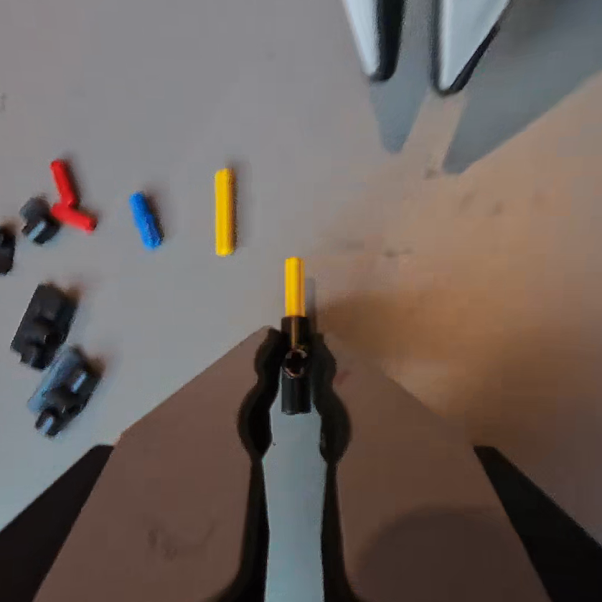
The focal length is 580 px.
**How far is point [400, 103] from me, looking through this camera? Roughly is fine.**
16 cm.

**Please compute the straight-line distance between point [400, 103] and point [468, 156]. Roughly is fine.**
2 cm.

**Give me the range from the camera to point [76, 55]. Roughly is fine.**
20 cm.

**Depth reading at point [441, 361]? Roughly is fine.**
14 cm.

